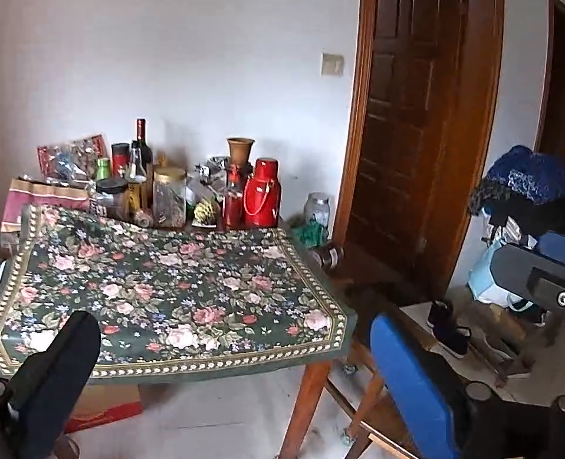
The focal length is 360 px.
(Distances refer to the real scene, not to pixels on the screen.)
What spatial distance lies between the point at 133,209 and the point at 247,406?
2.850ft

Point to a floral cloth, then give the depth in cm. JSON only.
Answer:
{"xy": [169, 291], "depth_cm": 72.6}

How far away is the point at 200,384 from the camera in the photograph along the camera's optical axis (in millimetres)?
1362

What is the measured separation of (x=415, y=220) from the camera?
2.169 m

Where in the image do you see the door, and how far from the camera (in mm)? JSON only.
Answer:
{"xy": [412, 120], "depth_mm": 2036}

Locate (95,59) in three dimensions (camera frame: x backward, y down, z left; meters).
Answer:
(-0.991, -0.568, 0.606)

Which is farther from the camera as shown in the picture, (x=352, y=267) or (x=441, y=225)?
(x=352, y=267)

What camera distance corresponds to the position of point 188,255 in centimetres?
87.0

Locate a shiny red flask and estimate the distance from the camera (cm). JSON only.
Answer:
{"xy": [263, 194], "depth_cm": 99.9}

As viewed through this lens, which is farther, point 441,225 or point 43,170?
point 441,225

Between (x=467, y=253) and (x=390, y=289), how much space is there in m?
0.537

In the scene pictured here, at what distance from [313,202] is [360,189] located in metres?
1.191

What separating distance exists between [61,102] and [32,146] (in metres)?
0.192

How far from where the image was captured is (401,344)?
10.3 cm

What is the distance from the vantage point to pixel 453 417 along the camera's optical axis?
2.94 inches

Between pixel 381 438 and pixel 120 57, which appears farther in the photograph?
pixel 120 57

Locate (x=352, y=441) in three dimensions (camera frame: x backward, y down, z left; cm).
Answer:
(-116.1, 77.7, -28.2)

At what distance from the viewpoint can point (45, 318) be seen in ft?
1.882

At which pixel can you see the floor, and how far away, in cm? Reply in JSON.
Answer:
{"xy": [187, 451], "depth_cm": 106.2}

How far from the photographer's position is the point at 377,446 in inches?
45.93

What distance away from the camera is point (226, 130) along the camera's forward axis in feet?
4.100
